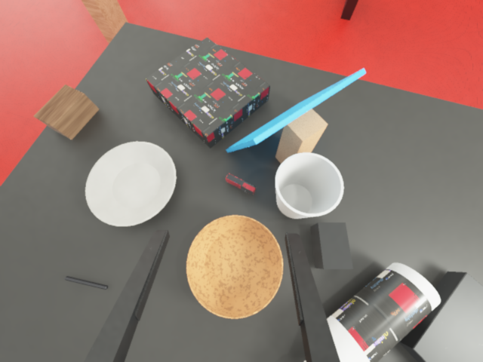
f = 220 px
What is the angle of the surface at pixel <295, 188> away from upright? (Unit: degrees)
89

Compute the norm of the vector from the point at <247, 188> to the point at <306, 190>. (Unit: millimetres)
101

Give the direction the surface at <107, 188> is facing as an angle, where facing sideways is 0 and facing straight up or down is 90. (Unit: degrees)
61

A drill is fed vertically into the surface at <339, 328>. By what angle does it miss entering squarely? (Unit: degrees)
51

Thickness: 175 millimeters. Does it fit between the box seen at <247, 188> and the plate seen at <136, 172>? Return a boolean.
False

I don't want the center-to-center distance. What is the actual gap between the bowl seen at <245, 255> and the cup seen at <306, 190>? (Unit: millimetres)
36

